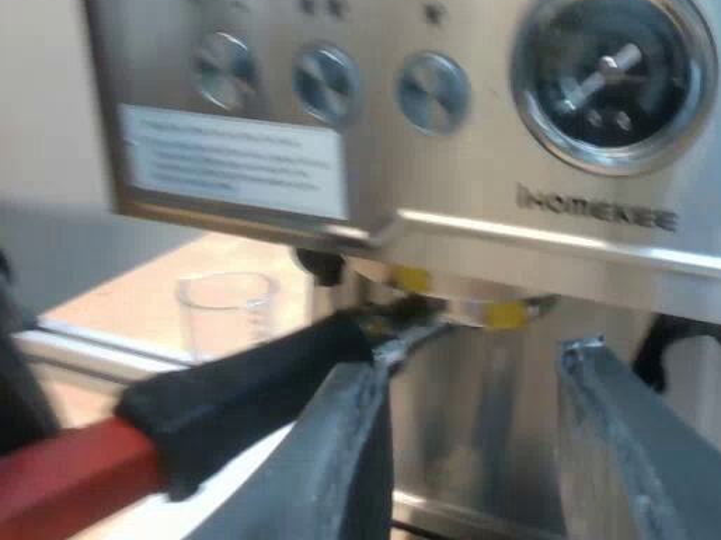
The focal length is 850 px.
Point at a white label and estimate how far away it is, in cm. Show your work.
Pixel: (232, 159)
Endpoints: (228, 202), (239, 118)
Span in the image = √((239 − 228)² + (202 − 118)²) = 85 px
True span ≈ 2.6 cm
Depth = focal length × true span ÷ span in the image = 850 × 2.6 ÷ 85 = 26.0 cm
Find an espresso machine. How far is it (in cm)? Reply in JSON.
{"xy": [463, 77], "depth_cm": 20.9}
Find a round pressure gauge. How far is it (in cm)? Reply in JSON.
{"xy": [613, 68], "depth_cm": 19.2}
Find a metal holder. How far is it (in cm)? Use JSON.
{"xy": [421, 319], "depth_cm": 28.9}
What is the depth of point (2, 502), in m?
0.201
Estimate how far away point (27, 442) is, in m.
0.210
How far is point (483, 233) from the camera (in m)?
0.222
